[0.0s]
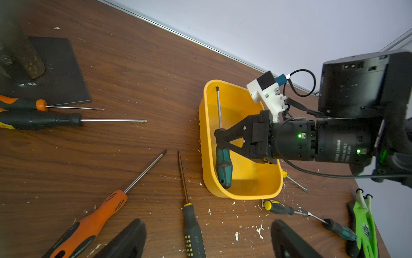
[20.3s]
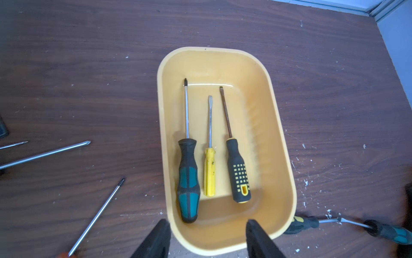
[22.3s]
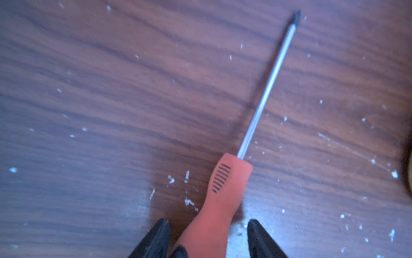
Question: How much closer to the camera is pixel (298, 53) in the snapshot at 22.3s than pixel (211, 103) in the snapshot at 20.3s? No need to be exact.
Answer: 158 mm

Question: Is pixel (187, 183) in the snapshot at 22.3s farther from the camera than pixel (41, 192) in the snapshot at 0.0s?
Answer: No

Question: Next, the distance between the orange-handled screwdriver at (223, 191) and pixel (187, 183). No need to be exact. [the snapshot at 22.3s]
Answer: Approximately 29 mm

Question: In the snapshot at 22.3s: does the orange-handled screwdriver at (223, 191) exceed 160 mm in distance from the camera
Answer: No

